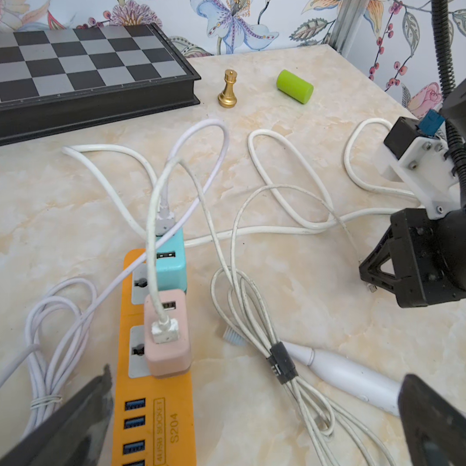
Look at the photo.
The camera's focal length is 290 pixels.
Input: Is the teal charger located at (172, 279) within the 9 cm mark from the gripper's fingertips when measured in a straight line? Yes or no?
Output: No
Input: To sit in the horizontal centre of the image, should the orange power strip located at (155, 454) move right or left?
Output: Right
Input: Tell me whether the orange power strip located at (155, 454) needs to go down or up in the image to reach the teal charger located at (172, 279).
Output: Up
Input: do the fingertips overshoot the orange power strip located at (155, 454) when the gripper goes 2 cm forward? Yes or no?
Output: No
